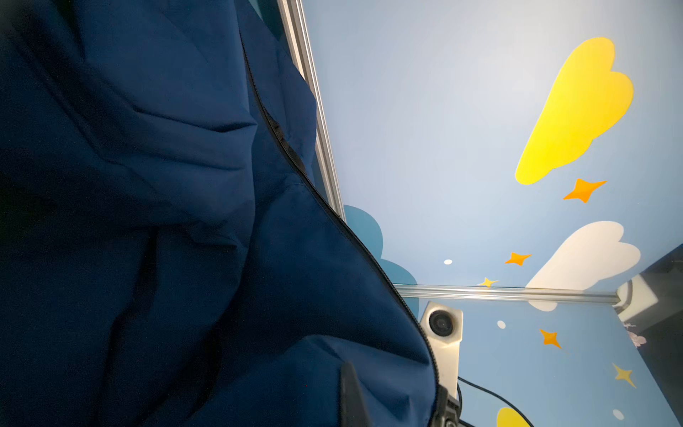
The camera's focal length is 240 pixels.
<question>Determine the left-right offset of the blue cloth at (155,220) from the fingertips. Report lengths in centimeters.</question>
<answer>11.6 to the left</answer>
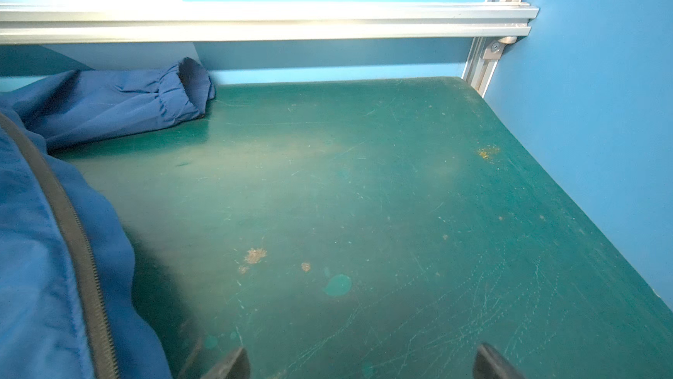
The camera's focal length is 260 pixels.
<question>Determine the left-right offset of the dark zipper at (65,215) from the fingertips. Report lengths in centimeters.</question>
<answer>14.9 to the left</answer>
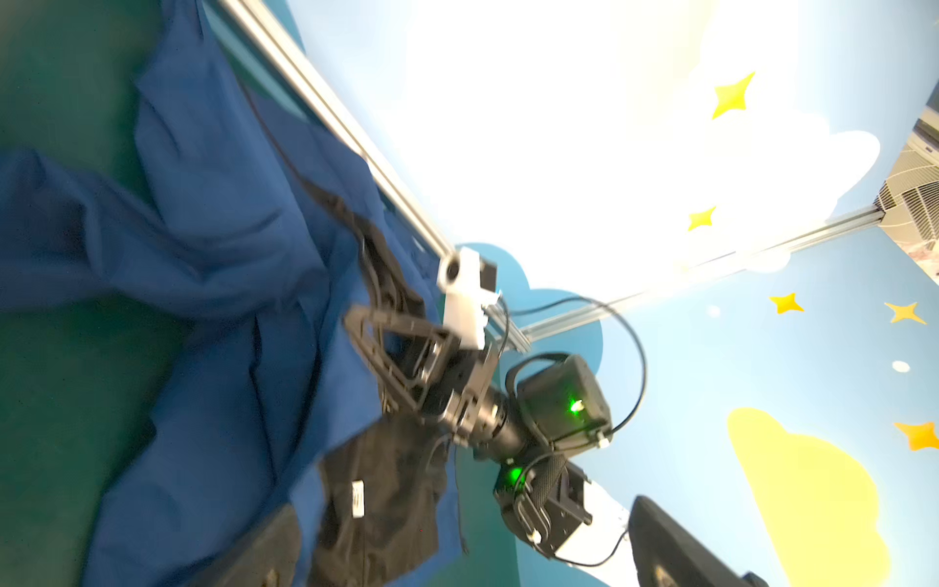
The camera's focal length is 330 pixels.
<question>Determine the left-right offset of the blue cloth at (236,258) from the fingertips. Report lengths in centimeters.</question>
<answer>19.3 to the left</answer>
